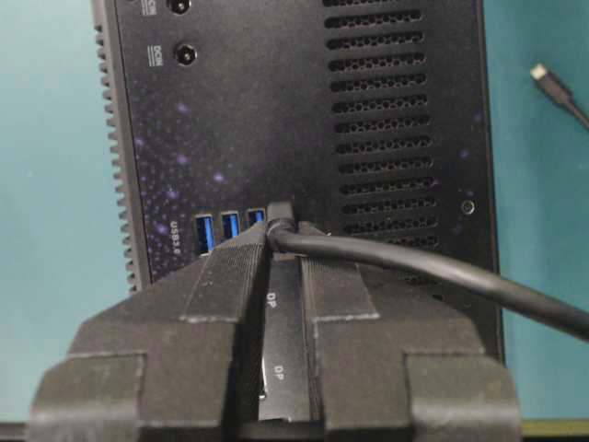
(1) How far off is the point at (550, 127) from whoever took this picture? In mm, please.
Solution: The point at (550, 127) sits about 392mm away.
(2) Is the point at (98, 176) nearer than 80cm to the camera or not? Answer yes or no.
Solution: yes
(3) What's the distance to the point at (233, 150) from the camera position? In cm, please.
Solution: Roughly 20cm.
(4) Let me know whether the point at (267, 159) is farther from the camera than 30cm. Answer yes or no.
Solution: no
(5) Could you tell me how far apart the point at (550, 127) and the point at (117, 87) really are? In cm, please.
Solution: It's about 30cm.
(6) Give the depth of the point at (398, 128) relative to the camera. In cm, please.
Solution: 20cm, roughly.
